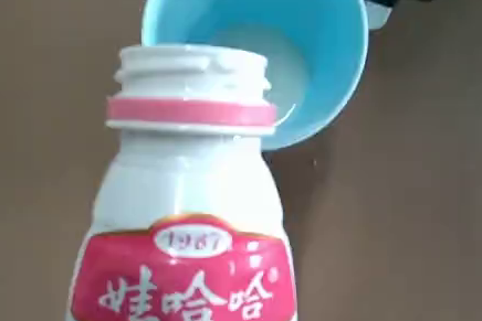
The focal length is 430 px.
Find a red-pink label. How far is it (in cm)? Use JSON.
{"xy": [189, 288], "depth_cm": 8.5}
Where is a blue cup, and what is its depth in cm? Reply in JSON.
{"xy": [283, 0], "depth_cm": 17.8}
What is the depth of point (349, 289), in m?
0.235
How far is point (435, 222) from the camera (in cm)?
23.1
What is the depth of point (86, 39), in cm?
22.7
